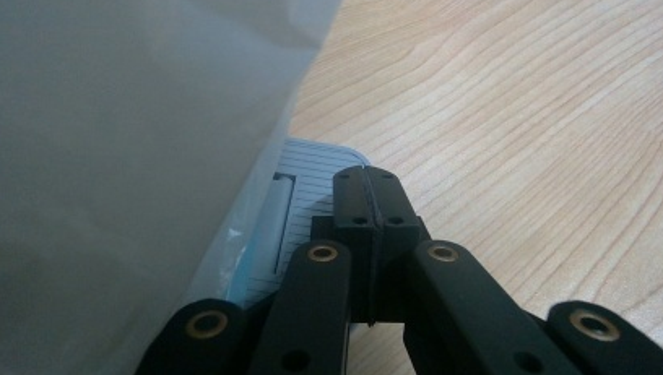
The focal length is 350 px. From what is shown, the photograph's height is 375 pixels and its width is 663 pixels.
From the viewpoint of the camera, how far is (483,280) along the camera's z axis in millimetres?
64

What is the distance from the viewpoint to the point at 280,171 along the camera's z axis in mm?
113

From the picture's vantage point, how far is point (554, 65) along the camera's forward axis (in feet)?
0.55

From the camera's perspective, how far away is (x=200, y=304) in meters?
0.06

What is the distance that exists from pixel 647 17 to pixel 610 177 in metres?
0.11

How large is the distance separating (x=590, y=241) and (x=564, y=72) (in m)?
0.09

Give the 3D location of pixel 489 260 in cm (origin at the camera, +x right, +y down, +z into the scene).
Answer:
(5.3, 2.5, 11.8)

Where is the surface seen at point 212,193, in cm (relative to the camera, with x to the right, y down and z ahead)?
(-4.8, 0.3, 14.1)

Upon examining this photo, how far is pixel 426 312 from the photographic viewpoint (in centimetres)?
6.4

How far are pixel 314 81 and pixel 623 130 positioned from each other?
135mm

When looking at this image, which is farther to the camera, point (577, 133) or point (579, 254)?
point (577, 133)

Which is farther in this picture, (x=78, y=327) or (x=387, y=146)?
(x=387, y=146)

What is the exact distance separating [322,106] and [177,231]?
85 mm

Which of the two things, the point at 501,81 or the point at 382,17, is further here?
the point at 382,17

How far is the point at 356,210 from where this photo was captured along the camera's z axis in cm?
8.3

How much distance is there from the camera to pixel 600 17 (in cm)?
18.5

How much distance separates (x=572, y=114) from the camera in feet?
0.49

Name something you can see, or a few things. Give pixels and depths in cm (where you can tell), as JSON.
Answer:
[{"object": "white bag", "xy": [122, 155]}, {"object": "grey ribbed pedal", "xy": [311, 203], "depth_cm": 10.4}]
